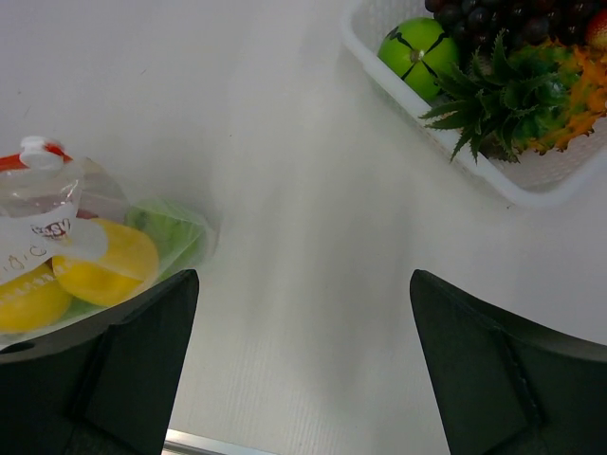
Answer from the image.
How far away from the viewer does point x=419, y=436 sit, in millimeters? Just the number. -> 355
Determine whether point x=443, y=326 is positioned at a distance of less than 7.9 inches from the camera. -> Yes
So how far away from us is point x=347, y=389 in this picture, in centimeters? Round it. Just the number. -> 37
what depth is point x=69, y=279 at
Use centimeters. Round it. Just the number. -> 27
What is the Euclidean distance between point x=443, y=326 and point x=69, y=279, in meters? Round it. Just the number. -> 0.27
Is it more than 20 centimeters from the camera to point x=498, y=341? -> No
